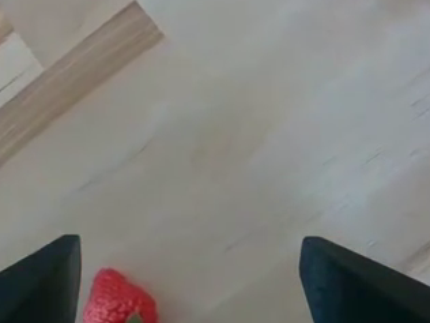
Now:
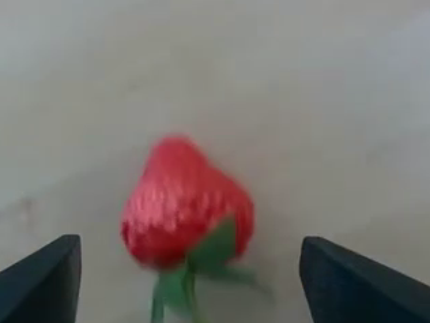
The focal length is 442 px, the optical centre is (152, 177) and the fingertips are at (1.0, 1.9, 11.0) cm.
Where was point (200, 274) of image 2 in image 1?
out of view
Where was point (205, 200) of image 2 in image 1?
[123, 307]
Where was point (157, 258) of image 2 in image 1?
out of view
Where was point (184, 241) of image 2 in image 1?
out of view
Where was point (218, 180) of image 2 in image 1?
[130, 293]
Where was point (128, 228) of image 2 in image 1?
out of view
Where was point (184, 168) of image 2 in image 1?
[110, 289]
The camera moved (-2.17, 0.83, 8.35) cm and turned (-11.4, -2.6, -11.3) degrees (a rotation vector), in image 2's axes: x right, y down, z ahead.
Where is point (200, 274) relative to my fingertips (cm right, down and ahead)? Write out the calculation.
Match in image 1: out of view, so can't triangulate
Estimated depth ~ 10.2 cm
Right of the camera = (x - centre x) * depth / focal length = (200 - 152) * 10.2 / 442 = 1.1 cm
Down from the camera = (y - centre y) * depth / focal length = (274 - 177) * 10.2 / 442 = 2.2 cm
Offset = (right, down, depth) - fingertips = (1.1, 2.2, 10.2) - (1.0, 1.9, 11.0) = (0.1, 0.3, -0.8) cm
Between the fingers? yes
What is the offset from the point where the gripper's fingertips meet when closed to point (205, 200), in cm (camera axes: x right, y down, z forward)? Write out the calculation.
Match in image 1: (123, 307)
Lens distortion: small
With the camera's turn undone = (123, 307) rotated by (11.4, 2.6, 11.3) degrees = (128, 210)
Parallax in x = 128 - 205 = -77 px
Pixels from centre = 128 - 152 = -24 px
Depth = (focal length * move right - pixels from centre * move ahead) / parallax = (442 * (-2.17) - (-24) * 8.35) / (-77) = (-959.14 - (-200.4)) / (-77) = -758.74 / (-77) = 9.9 cm
Right of the camera = (x - centre x) * depth / focal length = (205 - 152) * 9.9 / 442 = 1.2 cm
Down from the camera = (y - centre y) * depth / focal length = (200 - 177) * 9.9 / 442 = 0.5 cm
Offset = (right, down, depth) - fingertips = (1.2, 0.5, 9.9) - (1.0, 1.9, 11.0) = (0.2, -1.4, -1.1) cm
Between the fingers? maybe
